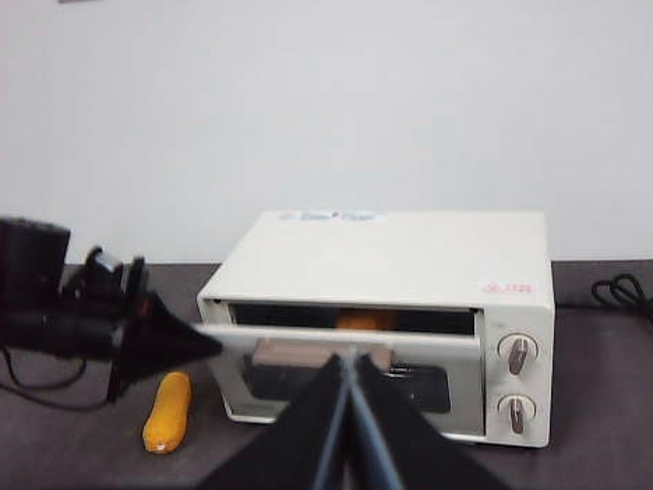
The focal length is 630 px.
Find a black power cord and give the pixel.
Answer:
[650,303]

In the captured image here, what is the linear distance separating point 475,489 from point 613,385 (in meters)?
0.761

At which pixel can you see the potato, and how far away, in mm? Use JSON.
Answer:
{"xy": [363, 321], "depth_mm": 634}

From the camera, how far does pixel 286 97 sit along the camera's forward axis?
3.225 ft

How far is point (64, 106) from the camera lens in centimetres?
106.0

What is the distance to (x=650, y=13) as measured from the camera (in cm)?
83.3

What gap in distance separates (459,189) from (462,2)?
281 mm

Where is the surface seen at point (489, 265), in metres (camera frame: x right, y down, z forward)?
(0.167, 0.022, 0.640)

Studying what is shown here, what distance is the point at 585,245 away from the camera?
39.68 inches

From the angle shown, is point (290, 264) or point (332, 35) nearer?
point (290, 264)

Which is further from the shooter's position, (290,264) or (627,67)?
(627,67)

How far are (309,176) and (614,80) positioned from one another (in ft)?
1.577

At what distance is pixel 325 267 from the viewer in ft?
2.215

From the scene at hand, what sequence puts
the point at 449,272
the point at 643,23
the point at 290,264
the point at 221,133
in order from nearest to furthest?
1. the point at 449,272
2. the point at 290,264
3. the point at 643,23
4. the point at 221,133

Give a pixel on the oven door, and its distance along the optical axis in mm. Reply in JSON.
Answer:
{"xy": [433, 388], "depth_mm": 644}

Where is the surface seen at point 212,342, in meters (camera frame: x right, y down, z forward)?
(-0.113, 0.097, 0.631)

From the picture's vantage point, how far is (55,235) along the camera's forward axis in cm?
51.7

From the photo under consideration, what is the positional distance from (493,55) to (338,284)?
46.3 cm

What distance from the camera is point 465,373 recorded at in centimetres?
62.4

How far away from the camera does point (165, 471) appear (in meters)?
0.711
